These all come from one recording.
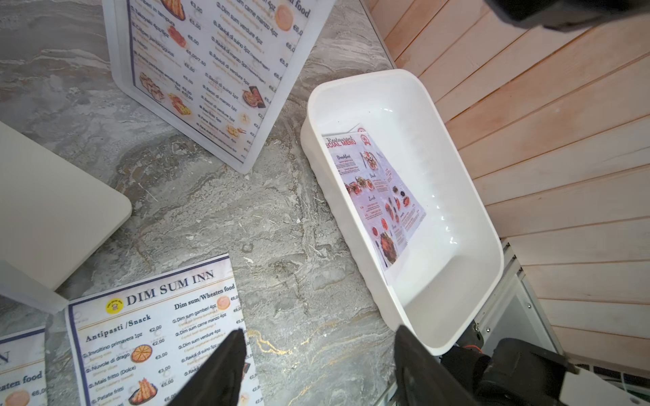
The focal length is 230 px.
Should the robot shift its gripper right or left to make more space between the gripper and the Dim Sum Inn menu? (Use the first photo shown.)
Right
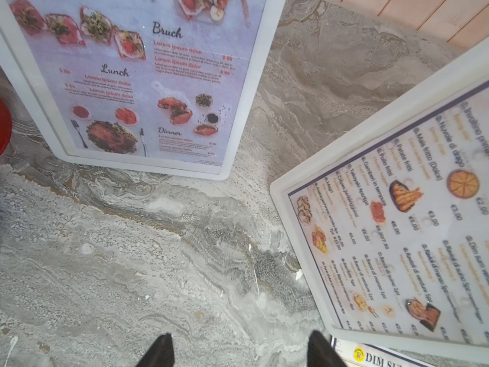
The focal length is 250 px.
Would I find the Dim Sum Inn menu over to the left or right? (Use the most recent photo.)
Right
